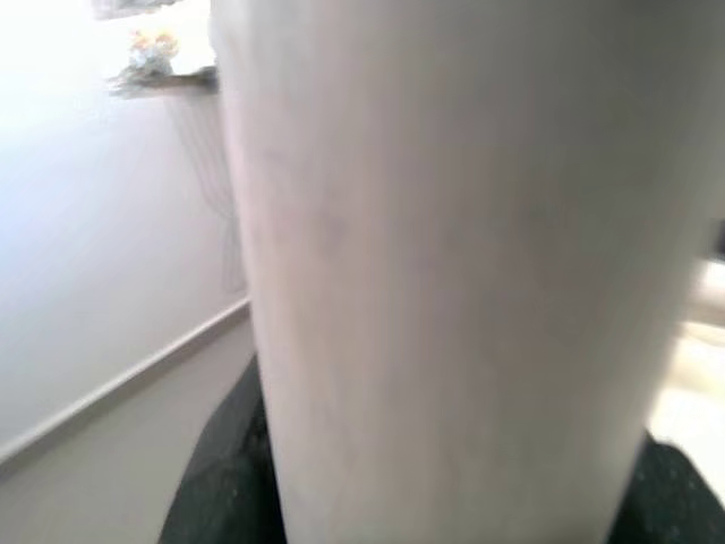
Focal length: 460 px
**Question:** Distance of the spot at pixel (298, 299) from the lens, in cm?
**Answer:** 6.0cm.

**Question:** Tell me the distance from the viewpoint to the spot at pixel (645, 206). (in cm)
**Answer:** 5.2cm.

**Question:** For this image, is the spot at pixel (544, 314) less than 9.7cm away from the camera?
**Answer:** Yes.

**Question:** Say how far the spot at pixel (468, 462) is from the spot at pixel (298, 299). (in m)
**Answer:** 0.032m.

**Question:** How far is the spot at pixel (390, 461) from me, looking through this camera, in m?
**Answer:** 0.063m.

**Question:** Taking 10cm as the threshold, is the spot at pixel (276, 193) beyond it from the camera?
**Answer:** No.

